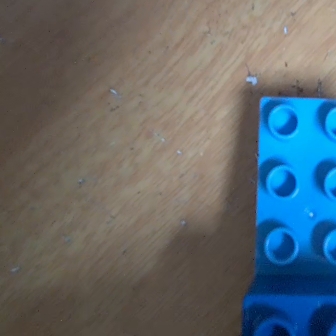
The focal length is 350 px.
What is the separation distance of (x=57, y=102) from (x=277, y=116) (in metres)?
0.07

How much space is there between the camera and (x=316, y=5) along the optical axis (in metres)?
0.11

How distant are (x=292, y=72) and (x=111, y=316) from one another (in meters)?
0.09

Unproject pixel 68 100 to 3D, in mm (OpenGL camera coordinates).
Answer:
(-29, 21, -133)

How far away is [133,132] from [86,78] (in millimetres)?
23

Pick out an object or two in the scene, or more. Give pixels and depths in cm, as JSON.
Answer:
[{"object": "light blue long brick", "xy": [309, 183], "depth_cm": 8.8}, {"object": "dark blue brick", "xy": [309, 334], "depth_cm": 7.5}]

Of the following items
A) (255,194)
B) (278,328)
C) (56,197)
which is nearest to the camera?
(278,328)

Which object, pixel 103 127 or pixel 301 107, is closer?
pixel 301 107

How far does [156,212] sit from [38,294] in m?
0.04

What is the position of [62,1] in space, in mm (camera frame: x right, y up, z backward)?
(-32, 52, -135)

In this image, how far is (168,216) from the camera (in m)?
0.12

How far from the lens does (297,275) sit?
0.09 meters

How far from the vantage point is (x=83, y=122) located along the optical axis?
132mm

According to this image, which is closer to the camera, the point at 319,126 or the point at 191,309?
the point at 319,126

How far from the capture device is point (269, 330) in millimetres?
78

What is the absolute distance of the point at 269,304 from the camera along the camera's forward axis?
0.08 meters

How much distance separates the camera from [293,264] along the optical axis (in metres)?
0.09

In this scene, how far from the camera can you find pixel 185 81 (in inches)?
4.79
